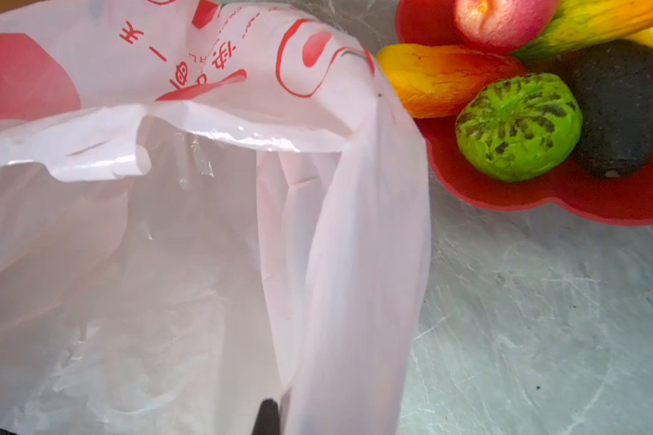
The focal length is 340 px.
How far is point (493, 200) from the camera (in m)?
0.232
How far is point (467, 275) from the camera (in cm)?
27.2
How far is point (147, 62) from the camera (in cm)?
21.8
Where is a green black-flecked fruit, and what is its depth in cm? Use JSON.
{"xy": [519, 126], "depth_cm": 21.4}
